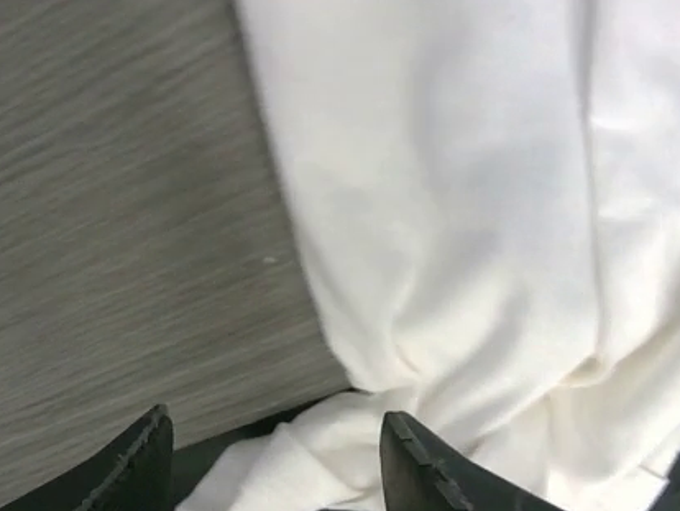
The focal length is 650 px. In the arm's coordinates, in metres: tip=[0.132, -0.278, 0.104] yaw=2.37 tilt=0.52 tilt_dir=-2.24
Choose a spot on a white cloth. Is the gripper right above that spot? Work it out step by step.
White cloth: at (547, 156)
Where the gripper would land: (298, 309)
Error right in the image ≈ 0.076 m
Error up in the image ≈ 0.055 m
Image right, in the arm's axes = (cos(yaw), sin(yaw)) = (cos(2.37), sin(2.37)) = (-0.717, 0.697)
Image up, in the arm's axes = (-sin(yaw), cos(yaw)) = (-0.697, -0.717)
Move = error right × image right + error up × image up = 0.076 × (-0.717, 0.697) + 0.055 × (-0.697, -0.717) = (-0.093, 0.014) m
Goal = tip + move = (0.132, -0.278) + (-0.093, 0.014) = (0.039, -0.264) m
Distance to move = √((-0.093)² + 0.014²) = 0.094 m
Lined up (within 0.02 m)? 0.094 ≥ 0.02, so no
